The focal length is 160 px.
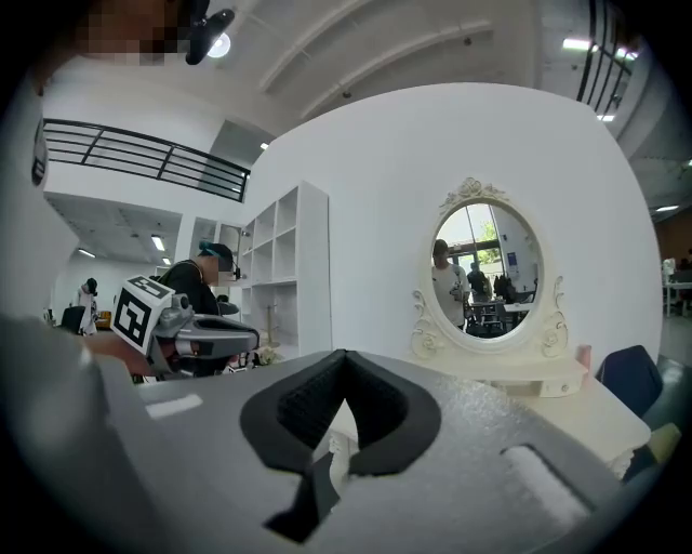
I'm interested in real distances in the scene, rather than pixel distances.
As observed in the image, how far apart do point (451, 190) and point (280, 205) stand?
1063mm

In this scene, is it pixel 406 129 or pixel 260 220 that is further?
pixel 260 220

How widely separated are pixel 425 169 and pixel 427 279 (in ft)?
1.776

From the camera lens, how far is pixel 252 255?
1.274 meters

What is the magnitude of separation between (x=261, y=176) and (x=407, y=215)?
2355mm

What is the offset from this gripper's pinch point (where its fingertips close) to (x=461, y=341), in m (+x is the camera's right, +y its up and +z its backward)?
(0.454, -0.210, -0.429)

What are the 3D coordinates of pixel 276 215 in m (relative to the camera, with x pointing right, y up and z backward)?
(-0.490, 0.407, -1.058)

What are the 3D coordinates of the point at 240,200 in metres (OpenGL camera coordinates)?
(-1.987, 1.377, -2.614)

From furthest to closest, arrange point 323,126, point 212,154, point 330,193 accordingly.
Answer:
1. point 212,154
2. point 323,126
3. point 330,193

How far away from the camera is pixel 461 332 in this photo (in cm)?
54.5

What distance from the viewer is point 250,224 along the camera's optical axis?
1.436 m

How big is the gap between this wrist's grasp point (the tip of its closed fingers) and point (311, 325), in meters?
0.816

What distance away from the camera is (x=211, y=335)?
0.517ft

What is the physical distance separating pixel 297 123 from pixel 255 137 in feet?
3.035

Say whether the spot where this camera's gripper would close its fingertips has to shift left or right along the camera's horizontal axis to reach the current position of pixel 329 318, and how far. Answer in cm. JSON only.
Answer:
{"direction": "left", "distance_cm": 9.9}

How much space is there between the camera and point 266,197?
179.5 cm

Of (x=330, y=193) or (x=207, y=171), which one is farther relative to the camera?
(x=207, y=171)

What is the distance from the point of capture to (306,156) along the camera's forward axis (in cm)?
133.3

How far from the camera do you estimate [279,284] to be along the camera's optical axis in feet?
3.300

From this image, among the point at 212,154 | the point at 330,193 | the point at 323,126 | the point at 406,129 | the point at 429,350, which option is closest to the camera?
the point at 429,350

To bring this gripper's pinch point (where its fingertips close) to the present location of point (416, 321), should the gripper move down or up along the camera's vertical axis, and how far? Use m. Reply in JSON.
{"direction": "down", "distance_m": 0.154}

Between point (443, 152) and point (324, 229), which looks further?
point (324, 229)

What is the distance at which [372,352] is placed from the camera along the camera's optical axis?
2.685ft

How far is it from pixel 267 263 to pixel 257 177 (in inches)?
70.17

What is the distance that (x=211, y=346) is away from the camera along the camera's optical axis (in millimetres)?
154

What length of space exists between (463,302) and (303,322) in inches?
29.70

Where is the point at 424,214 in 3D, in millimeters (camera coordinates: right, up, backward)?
(357, 272, -687)
